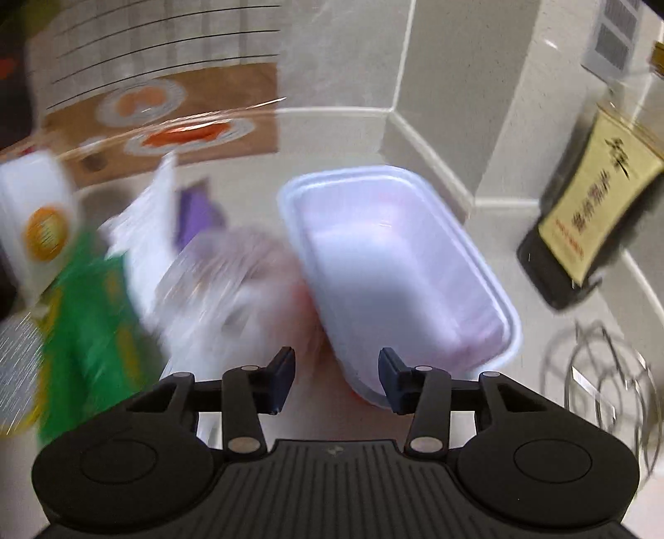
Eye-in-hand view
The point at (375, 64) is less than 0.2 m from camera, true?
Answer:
Nope
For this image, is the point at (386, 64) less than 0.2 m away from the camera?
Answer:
Nope
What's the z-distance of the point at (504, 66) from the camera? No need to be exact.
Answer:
0.17 m
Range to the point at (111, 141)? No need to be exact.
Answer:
0.28 m
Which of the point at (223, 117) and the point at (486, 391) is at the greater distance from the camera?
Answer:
The point at (223, 117)
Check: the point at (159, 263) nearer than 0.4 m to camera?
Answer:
Yep
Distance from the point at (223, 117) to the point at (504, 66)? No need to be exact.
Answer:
0.30 m
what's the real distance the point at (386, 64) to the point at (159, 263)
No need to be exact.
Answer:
0.33 m
